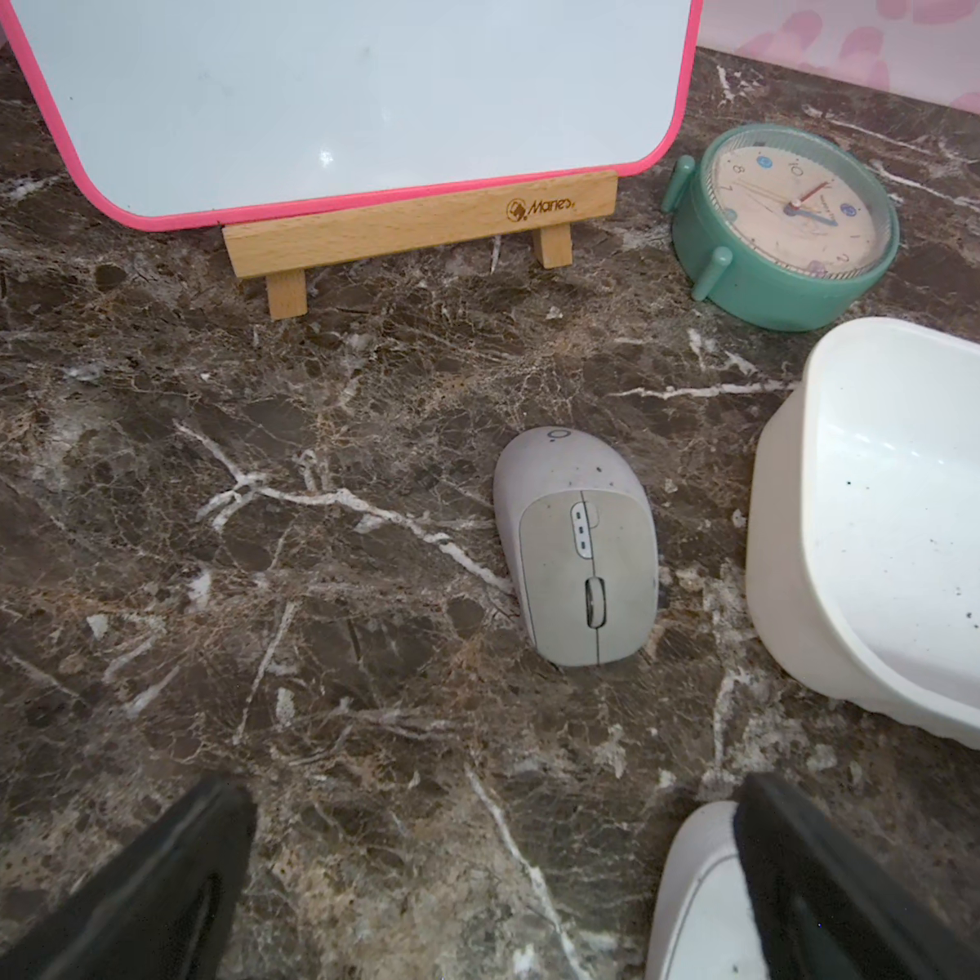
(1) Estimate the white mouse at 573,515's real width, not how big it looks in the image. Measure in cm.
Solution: 6.3 cm.
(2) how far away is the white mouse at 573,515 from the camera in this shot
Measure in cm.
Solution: 22.5 cm.
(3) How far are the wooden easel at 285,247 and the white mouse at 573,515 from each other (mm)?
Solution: 172 mm.
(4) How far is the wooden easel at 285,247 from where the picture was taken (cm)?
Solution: 24.9 cm.
